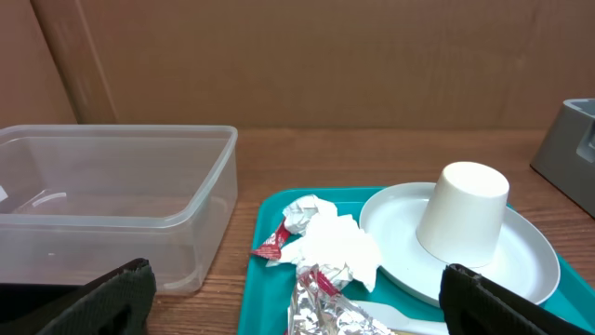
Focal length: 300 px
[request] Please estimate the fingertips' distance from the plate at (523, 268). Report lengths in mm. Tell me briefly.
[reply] 303 millimetres.
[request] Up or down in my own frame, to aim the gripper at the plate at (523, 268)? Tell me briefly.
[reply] Move down.
